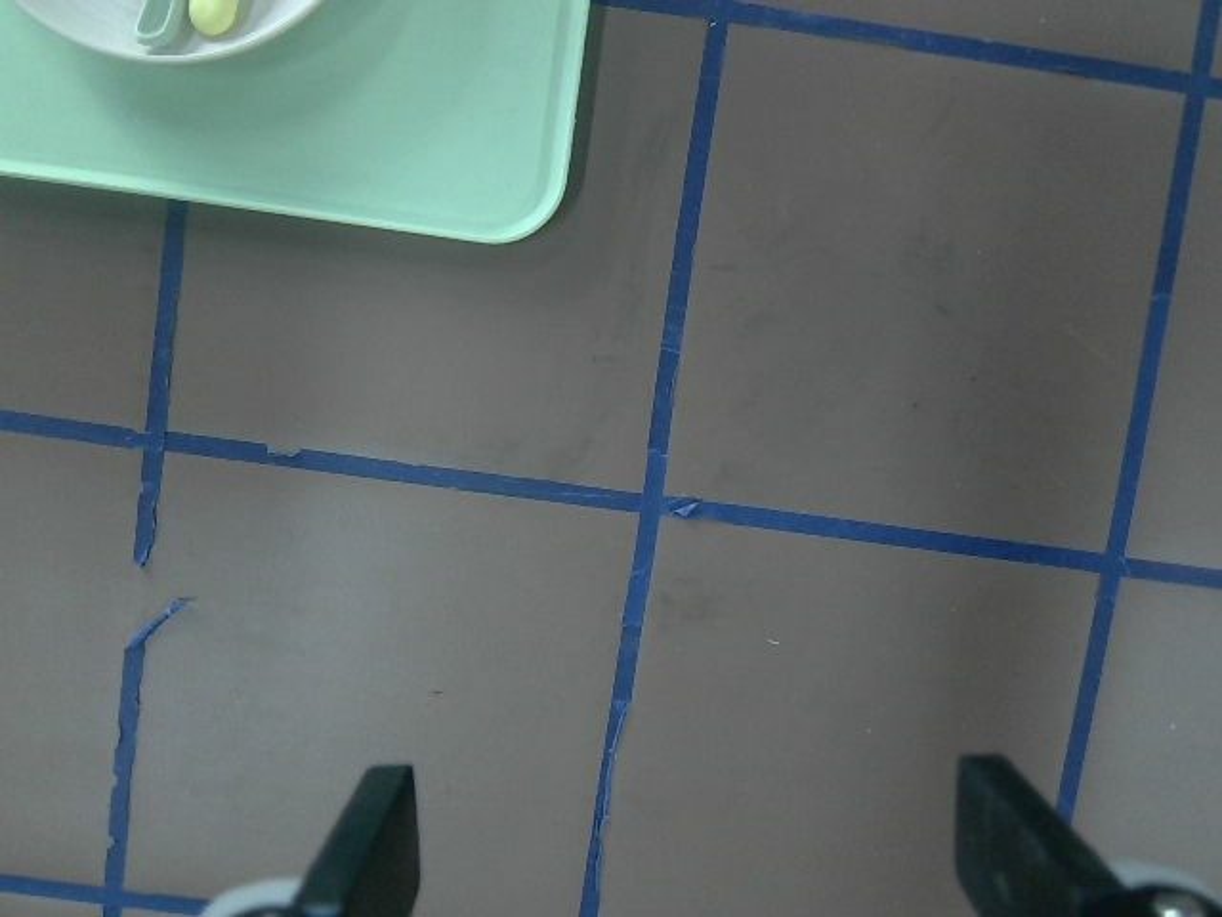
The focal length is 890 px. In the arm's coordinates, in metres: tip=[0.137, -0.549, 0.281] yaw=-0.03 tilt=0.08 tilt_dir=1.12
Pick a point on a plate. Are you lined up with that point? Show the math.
Plate: pixel (111, 33)
Spot straight below the gripper: (625, 559)
Offset right in the image ≈ -0.235 m
Offset up in the image ≈ 0.257 m
Image right, in the arm's axes = (cos(yaw), sin(yaw)) = (cos(-0.03), sin(-0.03)) = (1.000, -0.030)
Image up, in the arm's axes = (-sin(yaw), cos(yaw)) = (0.030, 1.000)
Move = offset right * image right + offset up * image up = -0.235 * (1.000, -0.030) + 0.257 * (0.030, 1.000) = (-0.227, 0.264) m
Target = tip + move = (0.137, -0.549) + (-0.227, 0.264) = (-0.090, -0.285) m
Distance to move = sqrt((-0.227)^2 + 0.264^2) = 0.348 m
Lined up (within 0.02 m)? 0.348 >= 0.02, so no
